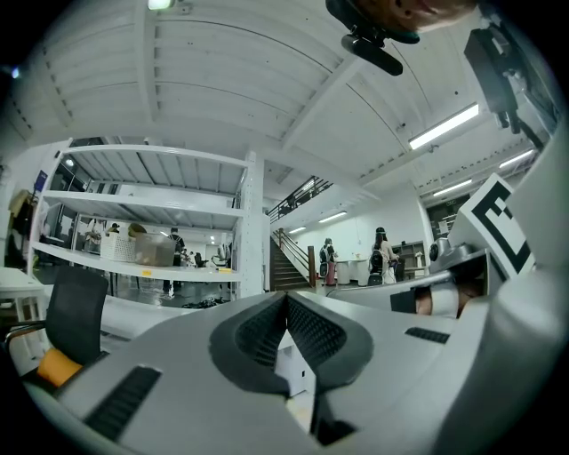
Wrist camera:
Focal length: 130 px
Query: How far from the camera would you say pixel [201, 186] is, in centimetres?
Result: I'd say 124.8 centimetres.
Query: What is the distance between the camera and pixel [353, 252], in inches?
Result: About 153.2 inches.
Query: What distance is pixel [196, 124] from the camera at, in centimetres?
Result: 135.8 centimetres or so.
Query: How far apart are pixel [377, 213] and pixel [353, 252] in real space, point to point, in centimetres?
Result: About 138.7 centimetres apart.
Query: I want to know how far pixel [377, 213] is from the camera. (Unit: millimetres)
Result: 3408 millimetres or so.
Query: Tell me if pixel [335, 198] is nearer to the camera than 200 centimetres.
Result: Nope.
